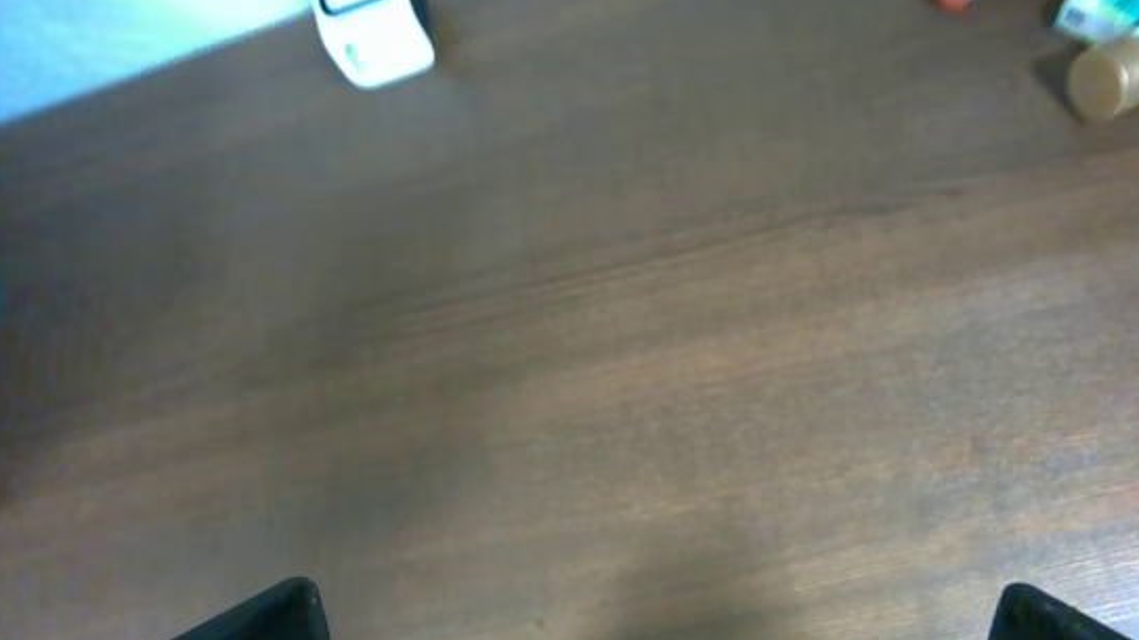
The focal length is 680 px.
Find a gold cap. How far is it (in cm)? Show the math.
Pixel: (1110, 84)
Edges: (1096, 46), (1126, 109)
Size in pixels = √((1126 − 1096)² + (109 − 46)²) = 70 px
Real size ≈ 4.5 cm
Depth = focal length × real size ÷ size in pixels = 680 × 4.5 ÷ 70 = 43.7 cm
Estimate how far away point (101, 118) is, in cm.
73.9
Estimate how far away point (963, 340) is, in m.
0.446
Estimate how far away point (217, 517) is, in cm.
53.3
